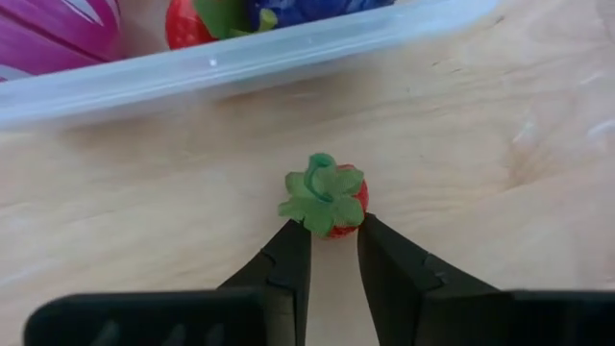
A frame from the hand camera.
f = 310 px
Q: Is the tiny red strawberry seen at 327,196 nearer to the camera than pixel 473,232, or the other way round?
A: The tiny red strawberry seen at 327,196.
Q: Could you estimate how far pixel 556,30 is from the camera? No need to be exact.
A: 14 cm.
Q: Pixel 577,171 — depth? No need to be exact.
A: 13 cm.
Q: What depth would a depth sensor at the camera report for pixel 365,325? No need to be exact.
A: 11 cm.
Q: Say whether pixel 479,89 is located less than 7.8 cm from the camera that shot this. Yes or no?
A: No.
